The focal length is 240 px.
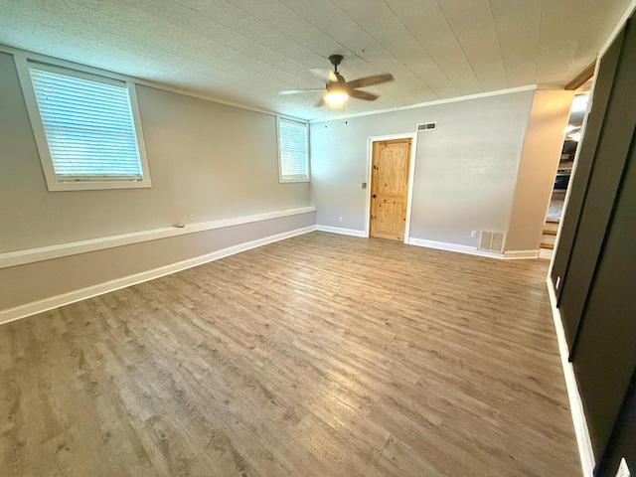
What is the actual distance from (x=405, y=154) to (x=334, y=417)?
472 centimetres

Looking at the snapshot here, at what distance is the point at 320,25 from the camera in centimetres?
201

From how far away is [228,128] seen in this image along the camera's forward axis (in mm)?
4332

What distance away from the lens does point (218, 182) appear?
4336mm

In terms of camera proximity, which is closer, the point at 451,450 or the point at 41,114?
the point at 451,450

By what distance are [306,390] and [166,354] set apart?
1254 millimetres

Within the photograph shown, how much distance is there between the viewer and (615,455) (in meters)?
1.03

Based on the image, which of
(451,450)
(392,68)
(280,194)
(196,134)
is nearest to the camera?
(451,450)

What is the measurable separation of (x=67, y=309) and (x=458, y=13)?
15.6 feet

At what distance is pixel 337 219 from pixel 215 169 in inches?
119

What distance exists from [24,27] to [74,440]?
320cm

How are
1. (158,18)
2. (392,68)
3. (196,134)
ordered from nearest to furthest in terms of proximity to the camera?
(158,18), (392,68), (196,134)

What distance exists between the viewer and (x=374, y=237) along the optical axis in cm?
569

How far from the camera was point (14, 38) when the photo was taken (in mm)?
2225

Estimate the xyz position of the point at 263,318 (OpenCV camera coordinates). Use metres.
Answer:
(-0.57, 0.84, 2.55)

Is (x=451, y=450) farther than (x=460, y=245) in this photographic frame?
No

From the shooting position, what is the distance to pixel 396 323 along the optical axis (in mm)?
2434

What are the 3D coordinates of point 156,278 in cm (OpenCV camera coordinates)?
(-235, 58, 354)

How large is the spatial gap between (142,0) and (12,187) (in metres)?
2.39

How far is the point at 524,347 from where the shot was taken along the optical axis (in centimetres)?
209

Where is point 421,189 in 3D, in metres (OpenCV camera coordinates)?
(2.02, -0.96, 4.74)

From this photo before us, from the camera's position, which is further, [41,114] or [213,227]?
[213,227]

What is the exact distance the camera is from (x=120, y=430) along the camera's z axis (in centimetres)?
143
